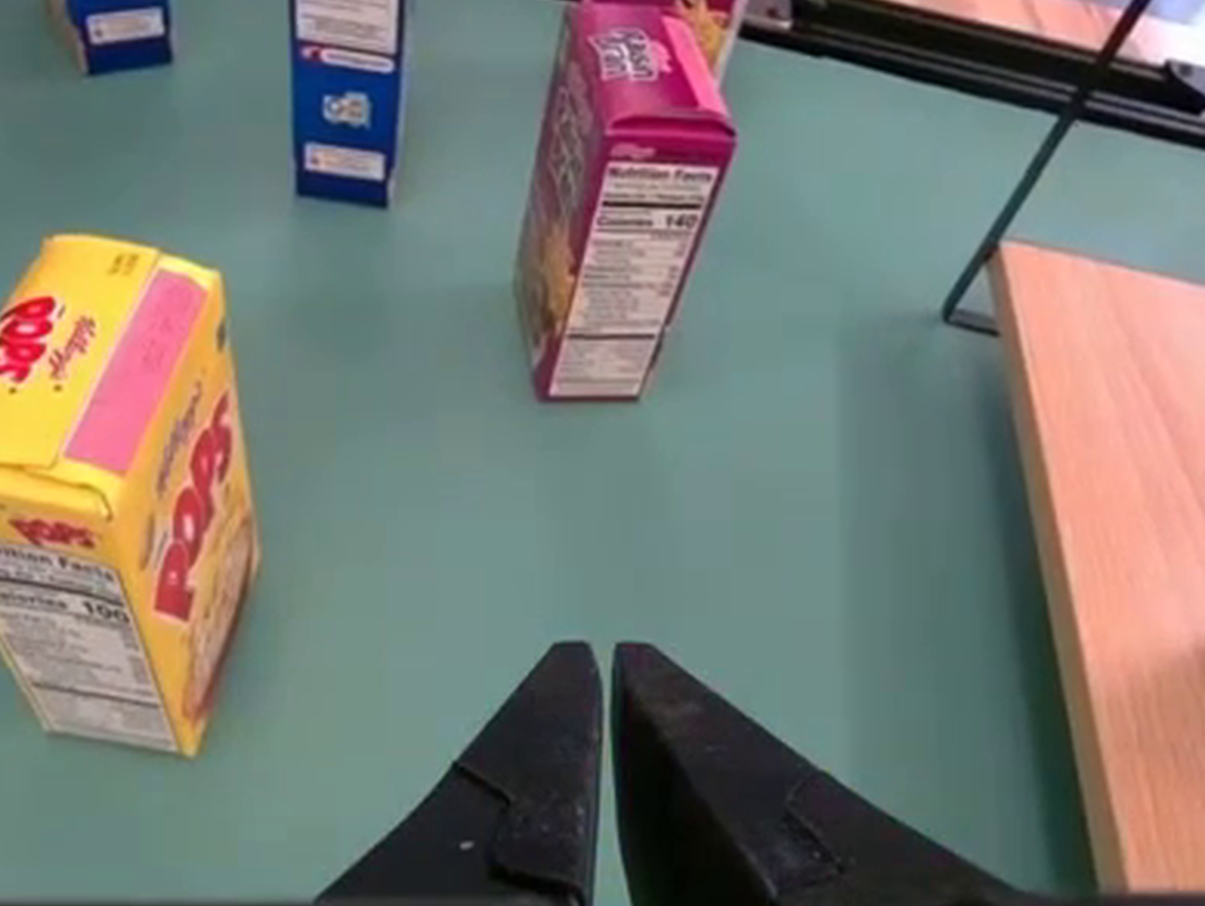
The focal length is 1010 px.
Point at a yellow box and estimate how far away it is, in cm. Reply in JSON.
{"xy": [78, 483], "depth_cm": 18.9}
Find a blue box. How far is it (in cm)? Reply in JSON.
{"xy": [366, 115], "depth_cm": 40.8}
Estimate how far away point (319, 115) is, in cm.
40.7
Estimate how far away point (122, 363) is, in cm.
20.5
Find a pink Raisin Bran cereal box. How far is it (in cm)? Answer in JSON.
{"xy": [634, 156], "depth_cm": 30.2}
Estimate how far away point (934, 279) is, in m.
0.476
